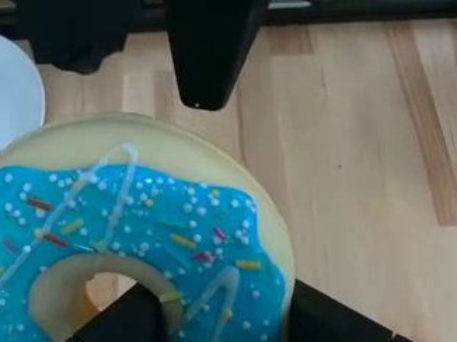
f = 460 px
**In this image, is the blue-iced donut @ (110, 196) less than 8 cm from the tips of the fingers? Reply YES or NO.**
YES

